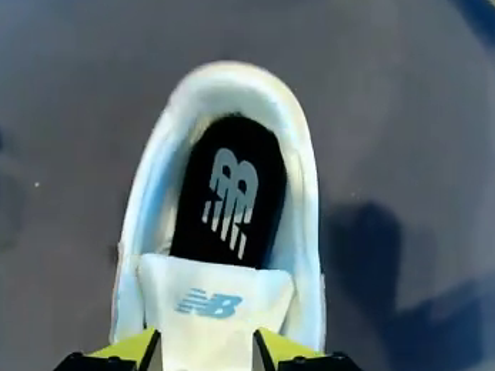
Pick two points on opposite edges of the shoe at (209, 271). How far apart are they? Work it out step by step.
Physical span ≈ 8.9 cm
Opposite edges: (117, 271), (320, 271)
Span in pixels = 320 - 117 = 203 px
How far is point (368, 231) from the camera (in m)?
0.209
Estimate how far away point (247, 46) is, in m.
0.208
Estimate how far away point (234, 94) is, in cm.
10.0
